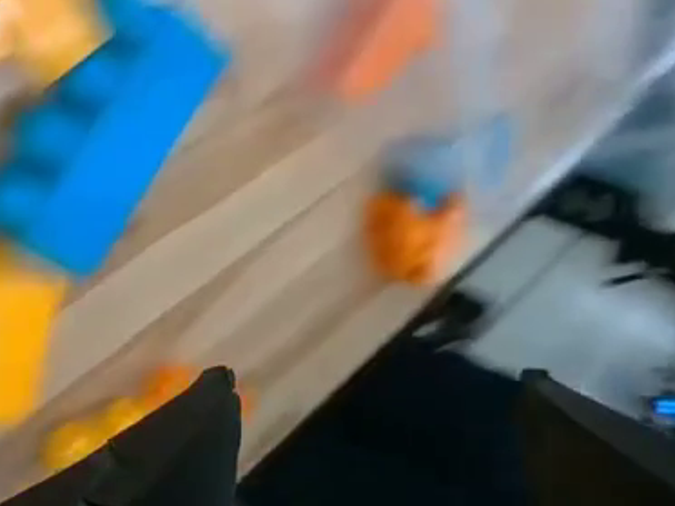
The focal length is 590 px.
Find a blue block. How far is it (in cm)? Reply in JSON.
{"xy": [95, 138], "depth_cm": 25.5}
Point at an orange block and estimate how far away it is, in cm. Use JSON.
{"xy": [389, 26], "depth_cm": 35.0}
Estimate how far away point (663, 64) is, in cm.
71.7
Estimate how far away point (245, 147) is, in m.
0.352
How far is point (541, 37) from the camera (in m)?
0.534
